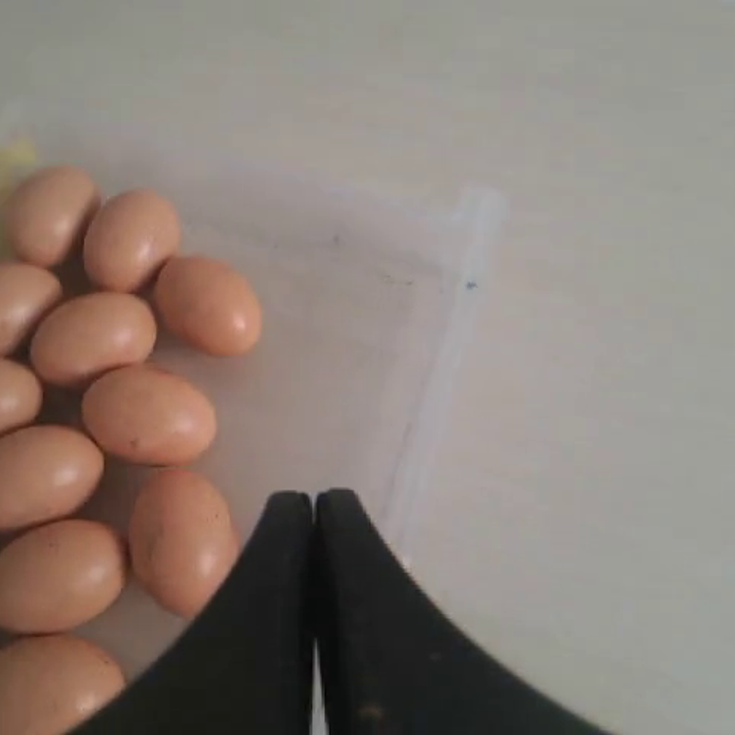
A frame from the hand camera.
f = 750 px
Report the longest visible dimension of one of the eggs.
5.7 cm
